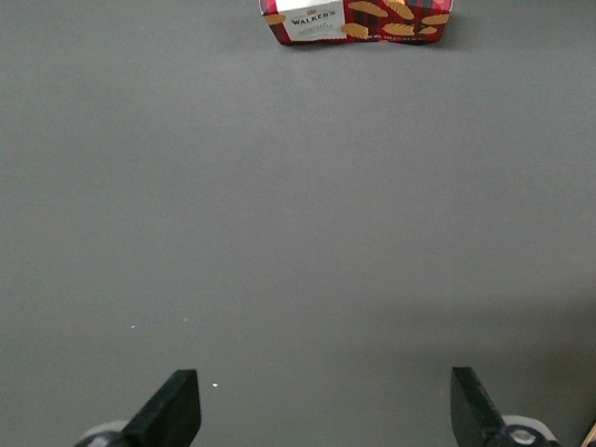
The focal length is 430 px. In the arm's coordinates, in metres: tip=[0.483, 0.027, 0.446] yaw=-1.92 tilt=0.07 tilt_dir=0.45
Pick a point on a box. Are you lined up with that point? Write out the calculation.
Box: at (356, 8)
Spot straight below the gripper: (359, 236)
Gap right in the image ~ 0.002 m
Gap up in the image ~ 0.259 m
Image right, in the arm's axes = (cos(yaw), sin(yaw)) = (cos(-1.92), sin(-1.92)) = (-0.342, -0.940)
Image up, in the arm's axes = (-sin(yaw), cos(yaw)) = (0.940, -0.342)
Move = gap right * image right + gap up * image up = 0.002 * (-0.342, -0.940) + 0.259 * (0.940, -0.342) = (0.243, -0.090) m
Target = tip + move = (0.483, 0.027) + (0.243, -0.090) = (0.726, -0.063) m
Length of the move = sqrt(0.243**2 + (-0.090)**2) = 0.259 m
Lined up (within 0.02 m)? 0.259 >= 0.02, so no
